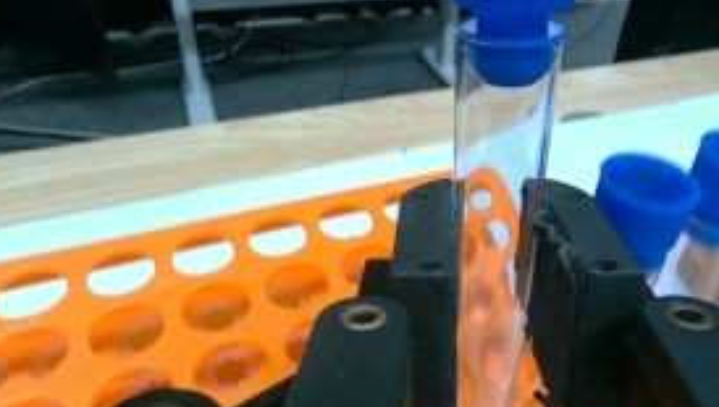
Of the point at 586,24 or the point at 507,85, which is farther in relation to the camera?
the point at 586,24

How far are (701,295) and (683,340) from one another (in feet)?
0.19

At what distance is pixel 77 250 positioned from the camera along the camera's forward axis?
0.18 metres

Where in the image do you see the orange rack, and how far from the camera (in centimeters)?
(145,329), 16.5 centimeters

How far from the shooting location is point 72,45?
4.937ft

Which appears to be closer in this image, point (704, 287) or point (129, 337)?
point (704, 287)

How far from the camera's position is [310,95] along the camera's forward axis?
170.7 cm

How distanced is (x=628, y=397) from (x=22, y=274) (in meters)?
0.16

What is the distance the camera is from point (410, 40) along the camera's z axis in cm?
204.4

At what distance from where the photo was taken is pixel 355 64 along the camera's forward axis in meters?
1.88

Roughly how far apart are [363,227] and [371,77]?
5.453 feet

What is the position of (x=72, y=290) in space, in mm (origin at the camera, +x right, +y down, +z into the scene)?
(-78, 24, 169)

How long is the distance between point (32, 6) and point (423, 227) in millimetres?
1698

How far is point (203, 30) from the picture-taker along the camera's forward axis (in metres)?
2.02

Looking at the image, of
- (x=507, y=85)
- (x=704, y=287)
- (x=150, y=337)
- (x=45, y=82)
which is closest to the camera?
(x=507, y=85)

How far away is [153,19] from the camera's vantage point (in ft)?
6.55

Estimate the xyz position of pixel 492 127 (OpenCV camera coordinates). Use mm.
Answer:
(16, -9, 67)

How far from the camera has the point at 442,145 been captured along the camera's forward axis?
1.047 ft
